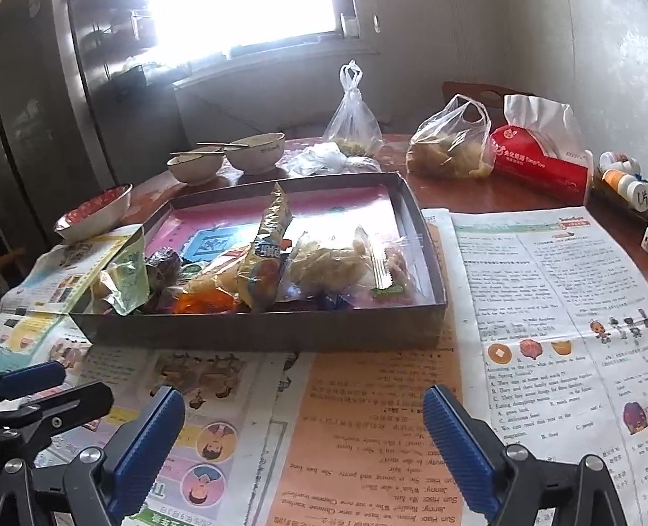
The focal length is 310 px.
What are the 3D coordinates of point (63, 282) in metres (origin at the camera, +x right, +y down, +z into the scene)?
(-0.357, 0.013, 0.319)

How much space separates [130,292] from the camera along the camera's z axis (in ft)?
0.688

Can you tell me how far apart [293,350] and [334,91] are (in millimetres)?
1275

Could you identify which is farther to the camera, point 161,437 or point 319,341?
point 319,341

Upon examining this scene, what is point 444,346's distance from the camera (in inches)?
7.60

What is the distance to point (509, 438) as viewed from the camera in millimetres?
132

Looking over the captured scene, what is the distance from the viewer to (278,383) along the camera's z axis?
184 millimetres

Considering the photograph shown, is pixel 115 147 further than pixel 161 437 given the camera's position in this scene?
Yes

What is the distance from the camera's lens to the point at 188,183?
543 millimetres

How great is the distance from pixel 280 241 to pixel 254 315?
0.057 meters

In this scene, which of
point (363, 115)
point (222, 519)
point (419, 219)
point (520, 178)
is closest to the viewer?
point (222, 519)

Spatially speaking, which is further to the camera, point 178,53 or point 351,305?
point 178,53

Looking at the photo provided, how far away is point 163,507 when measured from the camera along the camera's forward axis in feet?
0.372

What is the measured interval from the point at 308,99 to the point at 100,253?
112.3 centimetres

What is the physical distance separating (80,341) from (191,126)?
133.9 cm

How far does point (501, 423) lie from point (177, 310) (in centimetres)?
22.3

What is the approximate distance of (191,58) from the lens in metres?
1.076

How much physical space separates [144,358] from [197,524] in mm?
142

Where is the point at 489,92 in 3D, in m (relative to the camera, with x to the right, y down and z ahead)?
(0.650, -0.685, 0.964)

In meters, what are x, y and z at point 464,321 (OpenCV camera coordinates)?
(0.102, 0.040, 0.208)

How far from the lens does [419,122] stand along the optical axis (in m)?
1.221

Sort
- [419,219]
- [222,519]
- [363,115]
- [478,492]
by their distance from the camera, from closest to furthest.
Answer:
[478,492] → [222,519] → [419,219] → [363,115]

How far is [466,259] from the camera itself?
10.54 inches
